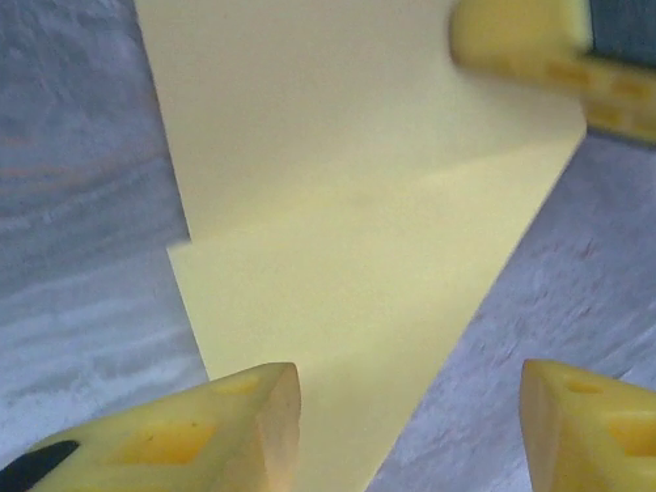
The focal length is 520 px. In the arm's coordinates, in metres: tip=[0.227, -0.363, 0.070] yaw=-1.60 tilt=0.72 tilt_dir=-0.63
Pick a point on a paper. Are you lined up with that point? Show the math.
Paper: at (342, 144)
Spot straight below the gripper: (338, 355)
Error right in the image ~ -0.001 m
Error up in the image ~ 0.053 m
Image right, in the arm's axes = (cos(yaw), sin(yaw)) = (cos(-1.60), sin(-1.60)) = (-0.029, -1.000)
Image up, in the arm's axes = (-sin(yaw), cos(yaw)) = (1.000, -0.029)
Move = error right * image right + error up * image up = -0.001 * (-0.029, -1.000) + 0.053 * (1.000, -0.029) = (0.053, -0.001) m
Target = tip + move = (0.227, -0.363) + (0.053, -0.001) = (0.280, -0.364) m
Distance to move = sqrt(0.053**2 + (-0.001)**2) = 0.053 m
Lined up (within 0.02 m)? 0.053 >= 0.02, so no
